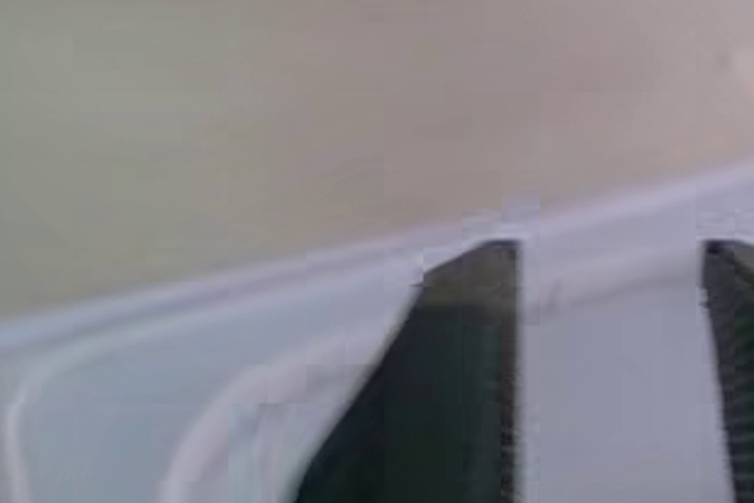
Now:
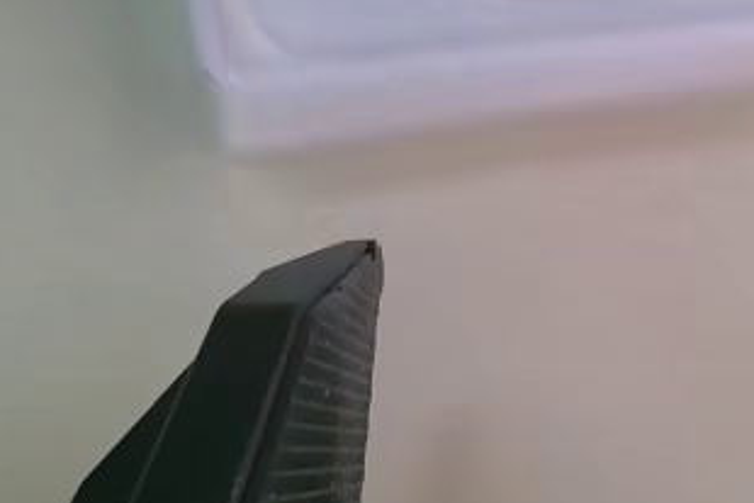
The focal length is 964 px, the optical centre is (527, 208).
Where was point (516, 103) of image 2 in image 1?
hidden
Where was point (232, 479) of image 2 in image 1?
on the gripper
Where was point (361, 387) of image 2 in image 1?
on the gripper
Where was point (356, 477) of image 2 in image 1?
on the gripper
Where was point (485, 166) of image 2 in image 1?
out of view
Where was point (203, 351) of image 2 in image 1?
on the gripper
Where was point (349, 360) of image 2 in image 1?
on the gripper
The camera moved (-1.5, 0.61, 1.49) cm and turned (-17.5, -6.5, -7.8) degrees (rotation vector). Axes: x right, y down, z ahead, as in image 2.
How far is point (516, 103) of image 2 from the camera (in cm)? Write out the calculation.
Same point in image 1: hidden, so can't triangulate
Estimated depth ≈ 16.0 cm
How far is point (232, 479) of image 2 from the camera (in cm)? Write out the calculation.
Same point in image 1: it moves with the camera, so can't triangulate
Estimated depth ≈ 6.2 cm
